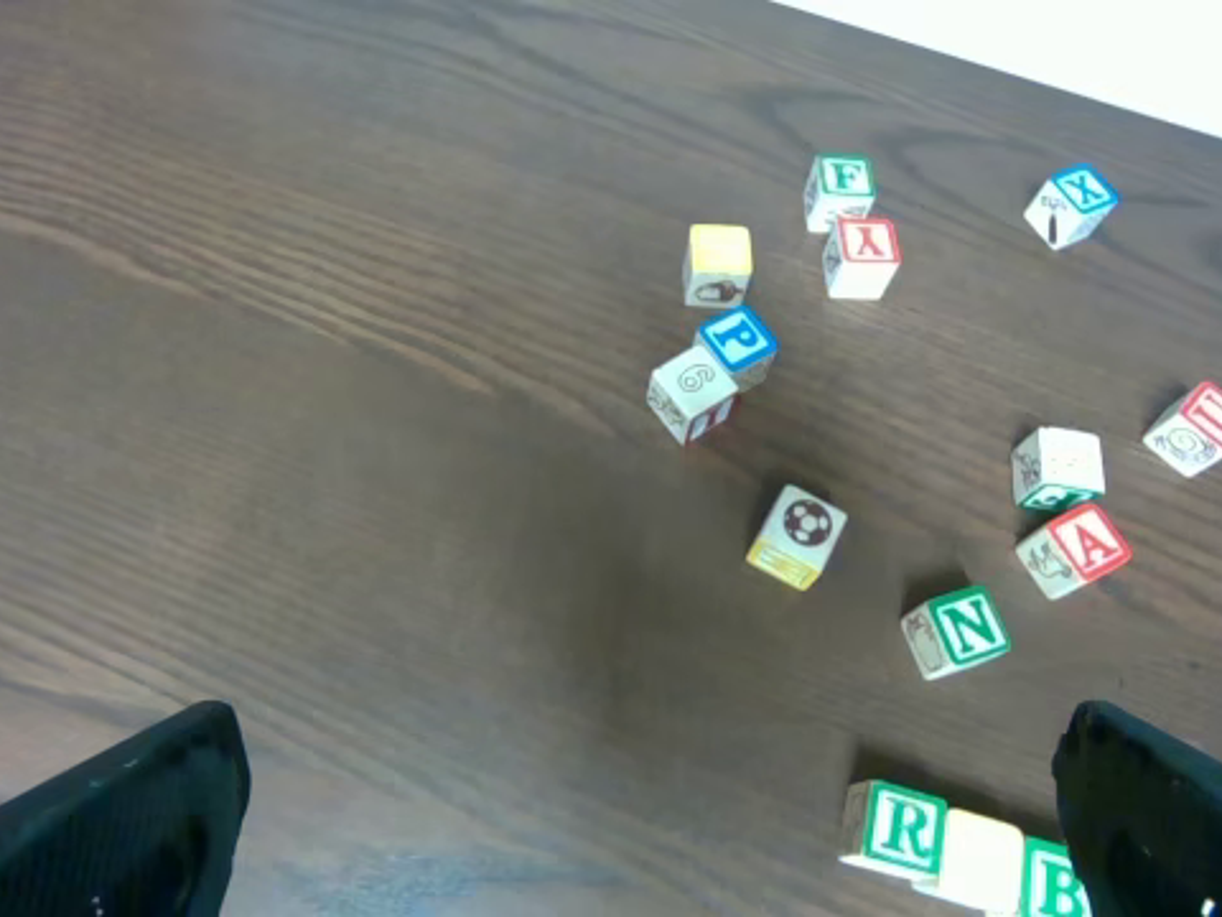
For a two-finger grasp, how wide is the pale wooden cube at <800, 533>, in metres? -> 0.029 m
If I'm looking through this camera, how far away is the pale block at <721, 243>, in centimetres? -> 41.9 cm
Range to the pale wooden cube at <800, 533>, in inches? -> 13.9 in
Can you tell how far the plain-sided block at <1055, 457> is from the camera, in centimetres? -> 38.2 cm
